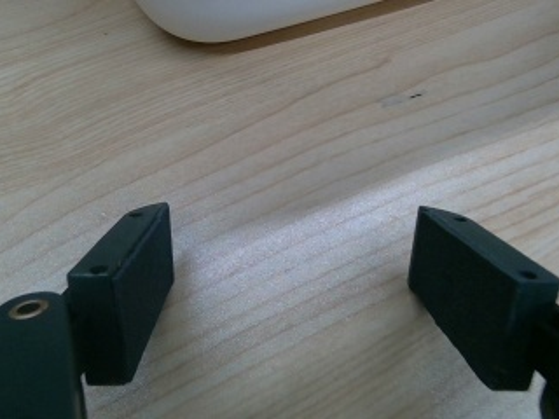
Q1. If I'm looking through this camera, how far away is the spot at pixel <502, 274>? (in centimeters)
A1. 6.5

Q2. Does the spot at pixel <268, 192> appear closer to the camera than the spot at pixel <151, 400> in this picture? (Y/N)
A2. N

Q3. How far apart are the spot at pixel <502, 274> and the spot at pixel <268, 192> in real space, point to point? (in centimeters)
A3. 7.0

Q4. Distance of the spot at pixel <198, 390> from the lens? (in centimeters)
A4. 9.2

